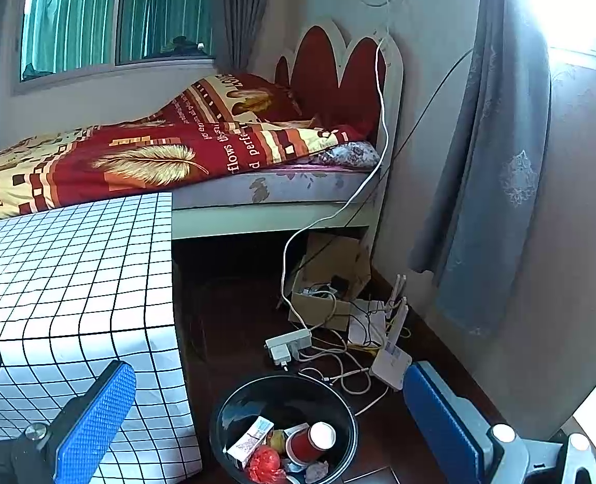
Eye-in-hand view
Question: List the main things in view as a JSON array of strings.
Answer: ["bed", "blanket", "headboard", "curtains", "window", "table", "trash bin", "cardboard box", "router", "power strip", "cables", "gripper fingers"]

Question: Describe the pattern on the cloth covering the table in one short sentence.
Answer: It has a grid of thin black lines on white.

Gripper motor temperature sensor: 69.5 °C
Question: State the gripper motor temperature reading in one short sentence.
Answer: The gripper motor temperature reads 69.5 °C.

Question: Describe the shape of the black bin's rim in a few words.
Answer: Round, like a circle

Question: How far away does the surface at [460, 192] sit from the point where this was shot, in cm?
Answer: 64.2

